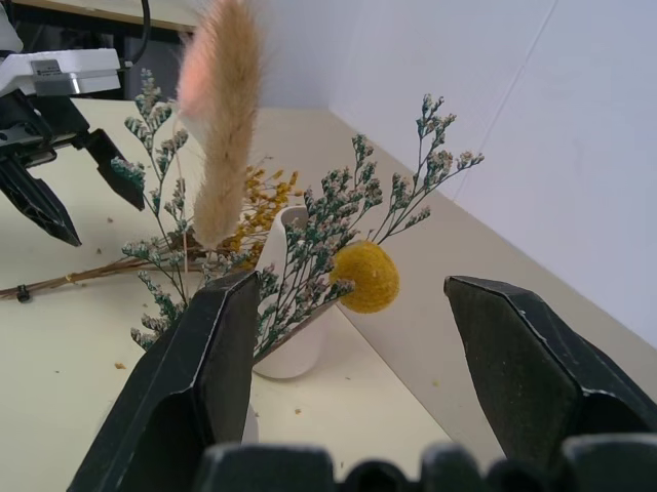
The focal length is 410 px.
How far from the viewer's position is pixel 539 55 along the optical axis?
2.019ft

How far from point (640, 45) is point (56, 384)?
74.0 centimetres

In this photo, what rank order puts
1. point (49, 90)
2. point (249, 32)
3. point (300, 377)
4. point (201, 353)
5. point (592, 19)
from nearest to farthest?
point (201, 353)
point (249, 32)
point (49, 90)
point (300, 377)
point (592, 19)

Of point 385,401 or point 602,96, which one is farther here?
point 602,96

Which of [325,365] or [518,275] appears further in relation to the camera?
[518,275]

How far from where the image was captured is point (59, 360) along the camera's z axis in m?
0.311

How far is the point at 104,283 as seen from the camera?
0.383 m

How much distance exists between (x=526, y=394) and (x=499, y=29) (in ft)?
2.436

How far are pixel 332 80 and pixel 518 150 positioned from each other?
491 millimetres

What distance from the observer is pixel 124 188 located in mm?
367

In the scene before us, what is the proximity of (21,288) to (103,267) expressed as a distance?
7.1cm

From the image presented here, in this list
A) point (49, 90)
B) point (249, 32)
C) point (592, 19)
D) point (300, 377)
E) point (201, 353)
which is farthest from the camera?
point (592, 19)

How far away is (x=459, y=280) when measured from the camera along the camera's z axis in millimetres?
106

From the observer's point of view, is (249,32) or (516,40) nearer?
(249,32)

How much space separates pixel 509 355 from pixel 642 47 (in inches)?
25.33

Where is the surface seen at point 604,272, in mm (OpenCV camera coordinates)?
(405, 39, 579)

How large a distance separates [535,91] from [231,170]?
2.118 feet

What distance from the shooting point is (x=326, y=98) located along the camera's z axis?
987 mm

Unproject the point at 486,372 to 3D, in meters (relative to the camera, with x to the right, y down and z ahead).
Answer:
(0.034, 0.027, 0.085)

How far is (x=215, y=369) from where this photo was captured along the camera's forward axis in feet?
0.214

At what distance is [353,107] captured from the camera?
0.925 meters

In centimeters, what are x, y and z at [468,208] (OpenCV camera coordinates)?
(26.5, -6.7, 73.9)

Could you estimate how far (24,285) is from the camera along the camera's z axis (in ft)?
1.128
